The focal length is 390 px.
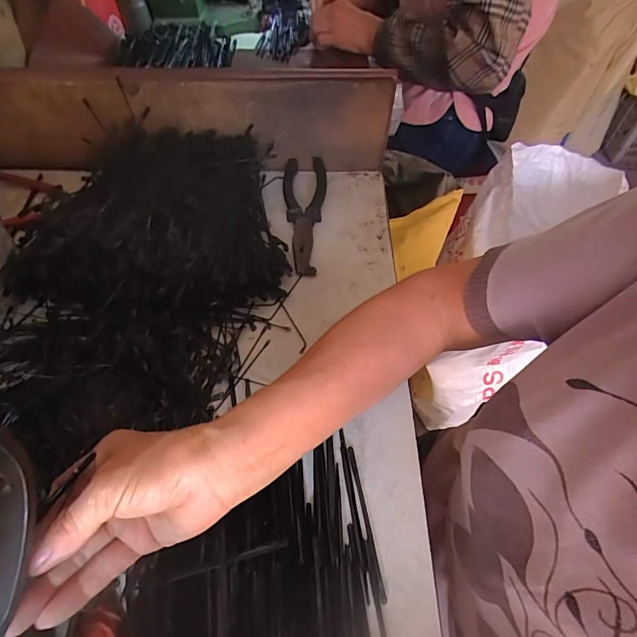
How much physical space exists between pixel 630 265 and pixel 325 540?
0.242 m

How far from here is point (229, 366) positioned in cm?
34.2

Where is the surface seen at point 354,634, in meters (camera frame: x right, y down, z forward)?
(0.022, 0.193, 0.236)

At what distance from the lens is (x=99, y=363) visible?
12.77 inches

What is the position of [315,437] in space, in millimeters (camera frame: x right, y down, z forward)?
(-2, 78, 254)

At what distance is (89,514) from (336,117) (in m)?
0.452

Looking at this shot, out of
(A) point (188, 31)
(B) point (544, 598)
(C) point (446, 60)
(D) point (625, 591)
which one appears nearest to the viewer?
(D) point (625, 591)

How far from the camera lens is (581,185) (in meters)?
0.792

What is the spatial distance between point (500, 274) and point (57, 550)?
0.978ft

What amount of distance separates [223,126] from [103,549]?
445 mm

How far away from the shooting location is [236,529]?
0.254 m

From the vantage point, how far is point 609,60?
150.1 centimetres

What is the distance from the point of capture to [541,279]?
0.226 meters

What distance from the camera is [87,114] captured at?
0.441 meters

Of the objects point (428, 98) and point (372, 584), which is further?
point (428, 98)

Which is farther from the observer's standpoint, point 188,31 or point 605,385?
point 188,31

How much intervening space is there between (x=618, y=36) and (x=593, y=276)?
6.049 feet

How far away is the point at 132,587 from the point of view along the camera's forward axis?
24.7 cm

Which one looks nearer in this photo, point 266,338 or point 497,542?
point 497,542

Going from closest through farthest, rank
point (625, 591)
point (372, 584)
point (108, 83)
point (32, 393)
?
point (625, 591), point (372, 584), point (32, 393), point (108, 83)

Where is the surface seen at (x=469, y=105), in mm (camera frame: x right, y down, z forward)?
(305, -430, 780)

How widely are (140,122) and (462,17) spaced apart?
49.1cm

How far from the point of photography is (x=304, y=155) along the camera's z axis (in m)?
0.503
